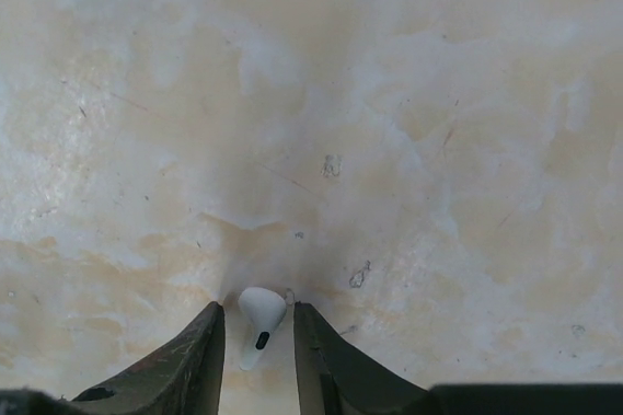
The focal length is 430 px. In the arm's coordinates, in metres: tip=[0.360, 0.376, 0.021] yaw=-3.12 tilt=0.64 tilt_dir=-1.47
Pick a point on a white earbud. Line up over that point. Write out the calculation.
White earbud: at (262, 304)
Going straight down, the gripper lands at: (262, 307)
Offset right in the picture ≈ 0.000 m
Offset up in the picture ≈ 0.001 m
Picture right, in the arm's axes = (cos(yaw), sin(yaw)) = (cos(-3.12), sin(-3.12)) = (-1.000, -0.022)
Picture up, in the arm's axes = (-sin(yaw), cos(yaw)) = (0.022, -1.000)
Move = offset right · picture right + offset up · picture up = 0.000 · (-1.000, -0.022) + 0.001 · (0.022, -1.000) = (0.000, -0.001) m
Goal = tip + move = (0.360, 0.376) + (0.000, -0.001) = (0.360, 0.375) m
Distance to move = √(0.000² + (-0.001)²) = 0.001 m
Already lined up (within 0.02 m)? 0.001 < 0.02, so yes
